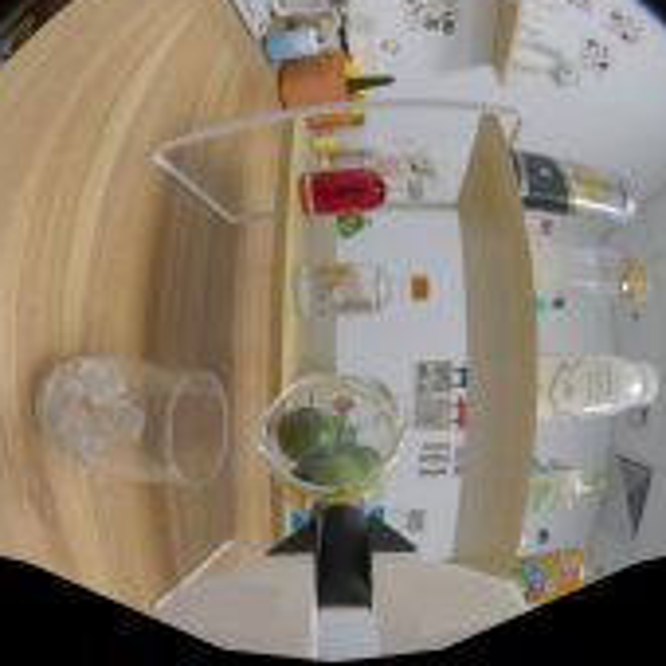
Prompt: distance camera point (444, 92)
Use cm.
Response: 95 cm

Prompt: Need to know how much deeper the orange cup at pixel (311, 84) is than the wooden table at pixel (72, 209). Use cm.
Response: 40 cm

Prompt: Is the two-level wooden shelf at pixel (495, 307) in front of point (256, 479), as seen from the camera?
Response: Yep

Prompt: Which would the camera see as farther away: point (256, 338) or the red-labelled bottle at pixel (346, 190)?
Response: Point (256, 338)

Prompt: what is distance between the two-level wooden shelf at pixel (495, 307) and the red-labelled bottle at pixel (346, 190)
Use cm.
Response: 16 cm

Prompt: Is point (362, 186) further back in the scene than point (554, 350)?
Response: Nope

